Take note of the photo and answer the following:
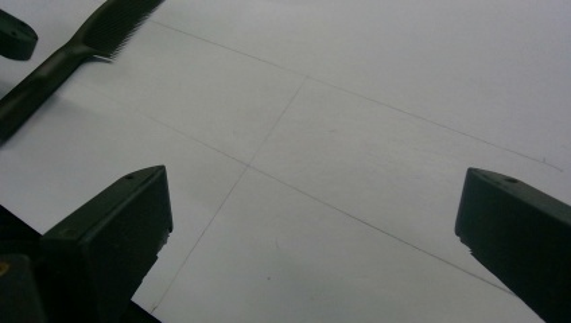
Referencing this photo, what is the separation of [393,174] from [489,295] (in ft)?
0.282

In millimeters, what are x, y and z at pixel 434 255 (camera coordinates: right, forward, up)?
(89, 174, -56)

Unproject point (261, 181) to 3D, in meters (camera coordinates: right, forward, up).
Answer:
(-0.016, 0.204, -0.014)

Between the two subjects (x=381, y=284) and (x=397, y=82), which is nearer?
(x=381, y=284)

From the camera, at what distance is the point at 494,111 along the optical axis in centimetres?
21.6

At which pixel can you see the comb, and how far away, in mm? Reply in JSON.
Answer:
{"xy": [73, 51], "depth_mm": 260}

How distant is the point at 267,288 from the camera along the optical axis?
6.78 inches

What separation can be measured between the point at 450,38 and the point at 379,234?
18.7 cm

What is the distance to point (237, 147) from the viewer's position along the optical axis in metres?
0.217

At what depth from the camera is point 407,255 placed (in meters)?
0.175

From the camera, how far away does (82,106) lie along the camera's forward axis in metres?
0.246

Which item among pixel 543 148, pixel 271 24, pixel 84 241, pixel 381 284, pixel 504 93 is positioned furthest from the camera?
pixel 271 24

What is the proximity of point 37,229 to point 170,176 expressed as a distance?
9.4 centimetres

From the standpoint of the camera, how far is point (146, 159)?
0.218 m

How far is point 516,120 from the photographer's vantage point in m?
0.211

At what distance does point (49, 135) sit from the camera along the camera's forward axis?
0.234 m

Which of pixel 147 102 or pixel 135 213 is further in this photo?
pixel 147 102

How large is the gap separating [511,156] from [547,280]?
0.551 feet
